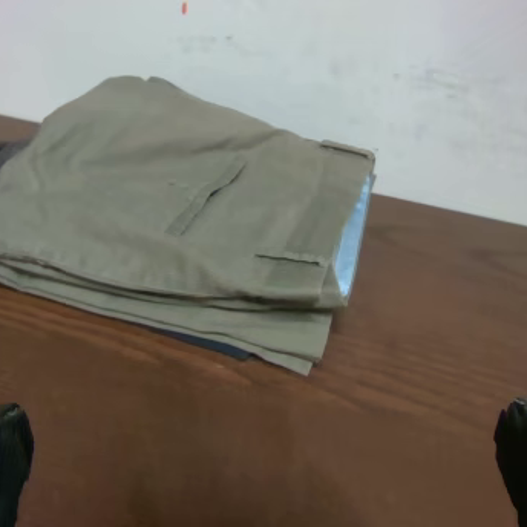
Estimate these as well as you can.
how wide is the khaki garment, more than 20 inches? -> No.
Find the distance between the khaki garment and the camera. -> Around 14.5 inches.
